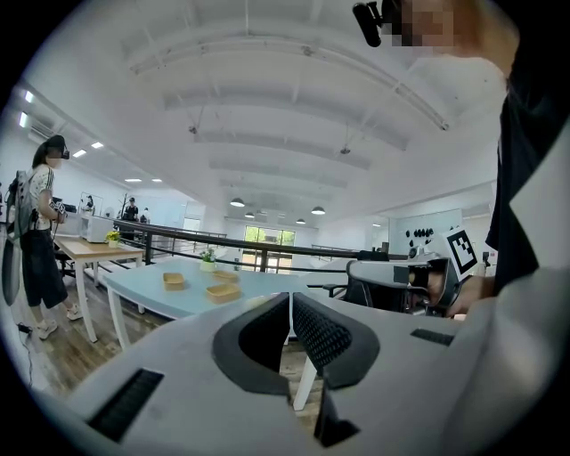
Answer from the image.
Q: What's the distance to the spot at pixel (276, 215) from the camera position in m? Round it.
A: 6.8 m.
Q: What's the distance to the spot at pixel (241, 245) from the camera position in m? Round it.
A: 1.3 m.
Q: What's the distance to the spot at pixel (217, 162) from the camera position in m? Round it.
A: 4.2 m.
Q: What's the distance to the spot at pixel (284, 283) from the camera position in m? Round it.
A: 1.0 m.
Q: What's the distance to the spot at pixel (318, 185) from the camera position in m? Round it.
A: 5.0 m.
